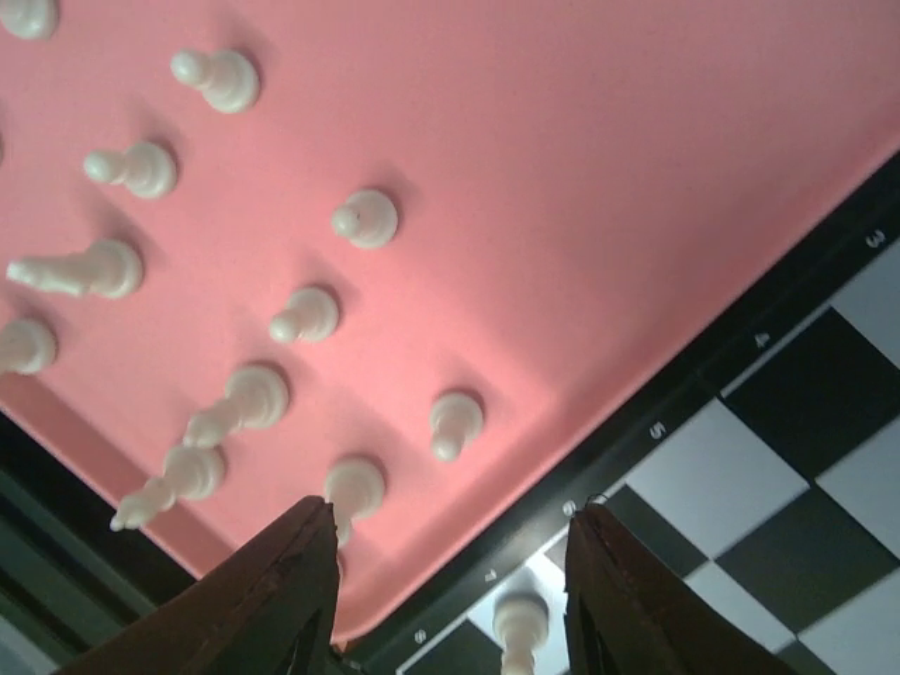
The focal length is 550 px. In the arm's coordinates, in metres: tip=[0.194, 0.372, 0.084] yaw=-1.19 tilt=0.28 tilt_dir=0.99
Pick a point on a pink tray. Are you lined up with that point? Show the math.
Pink tray: at (598, 165)
Where the gripper would land: (496, 404)
Gap right in the picture: about 0.024 m
Gap up in the picture: about 0.066 m
Picture right, in the arm's axes = (cos(yaw), sin(yaw)) = (cos(-1.19), sin(-1.19)) = (0.372, -0.928)
Picture up, in the arm's axes = (-sin(yaw), cos(yaw)) = (0.928, 0.372)
Move = gap right * picture right + gap up * picture up = 0.024 * (0.372, -0.928) + 0.066 * (0.928, 0.372) = (0.070, 0.002) m
New position = tip + move = (0.194, 0.372) + (0.070, 0.002) = (0.264, 0.374) m
Length of the move = sqrt(0.070^2 + 0.002^2) = 0.070 m
Lined up (within 0.02 m)? 0.070 >= 0.02, so no
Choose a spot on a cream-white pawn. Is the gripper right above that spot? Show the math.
Cream-white pawn: at (191, 470)
Where the gripper would land: (496, 404)
Gap right in the picture: about -0.094 m
Gap up in the picture: about -0.025 m
Picture right, in the arm's axes = (cos(yaw), sin(yaw)) = (cos(-1.19), sin(-1.19)) = (0.372, -0.928)
Picture up, in the arm's axes = (-sin(yaw), cos(yaw)) = (0.928, 0.372)
Move = gap right * picture right + gap up * picture up = -0.094 * (0.372, -0.928) + (-0.025) * (0.928, 0.372) = (-0.058, 0.078) m
New position = tip + move = (0.194, 0.372) + (-0.058, 0.078) = (0.136, 0.450) m
Length of the move = sqrt((-0.058)^2 + 0.078^2) = 0.097 m
Lined up (within 0.02 m)? 0.097 >= 0.02, so no
